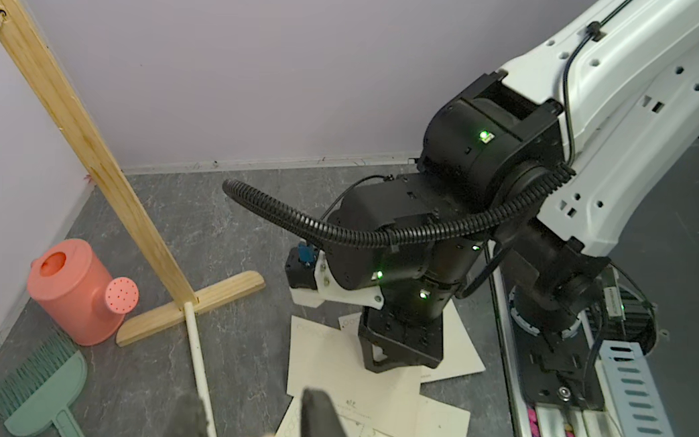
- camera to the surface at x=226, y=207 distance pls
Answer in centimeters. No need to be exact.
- The surface at x=226, y=207 sits about 76 centimeters away.
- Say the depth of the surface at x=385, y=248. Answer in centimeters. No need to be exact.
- I'd say 29 centimeters.
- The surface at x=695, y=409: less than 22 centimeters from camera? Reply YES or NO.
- NO
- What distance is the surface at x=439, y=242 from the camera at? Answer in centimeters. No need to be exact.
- That's 33 centimeters.
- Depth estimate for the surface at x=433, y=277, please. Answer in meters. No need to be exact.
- Roughly 0.34 meters.
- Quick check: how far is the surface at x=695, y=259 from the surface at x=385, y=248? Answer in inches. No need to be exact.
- Around 20 inches, point to point.
